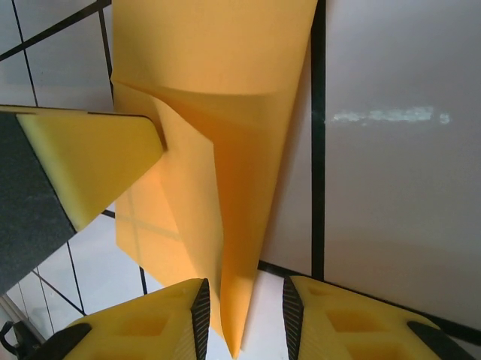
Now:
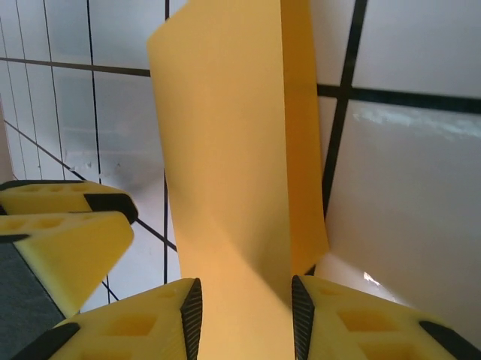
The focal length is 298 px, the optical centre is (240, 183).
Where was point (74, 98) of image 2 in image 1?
[13, 94]
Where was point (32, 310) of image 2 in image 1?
moved
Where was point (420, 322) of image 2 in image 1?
on the gripper
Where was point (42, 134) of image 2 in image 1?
out of view
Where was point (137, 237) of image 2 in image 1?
[102, 232]
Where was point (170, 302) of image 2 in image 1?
on the gripper
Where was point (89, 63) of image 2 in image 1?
[19, 42]
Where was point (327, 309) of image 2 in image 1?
on the gripper
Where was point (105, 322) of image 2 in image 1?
on the gripper
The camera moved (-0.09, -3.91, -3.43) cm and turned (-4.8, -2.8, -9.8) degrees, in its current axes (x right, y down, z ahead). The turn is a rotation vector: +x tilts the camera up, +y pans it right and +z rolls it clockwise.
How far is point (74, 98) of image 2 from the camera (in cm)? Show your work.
Same point in image 1: (13, 94)
Lens distortion: small
With the camera's turn undone = (13, 94) rotated by (4.8, 2.8, 9.8) degrees = (48, 33)
Parallax in y = 33 − 98 = -65 px
Pixels from centre = 33 − 183 = -150 px
Depth = (focal length × move down − pixels from centre × move ahead) ÷ parallax = (298 × (-3.91) − (-150) × (-3.43)) ÷ (-65) = (-1165.18 − 514.5) ÷ (-65) = -1679.68 ÷ (-65) = 25.8 cm
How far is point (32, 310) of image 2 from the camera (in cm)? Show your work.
Same point in image 1: it moved, so can't triangulate
Estimated depth ≈ 10.5 cm
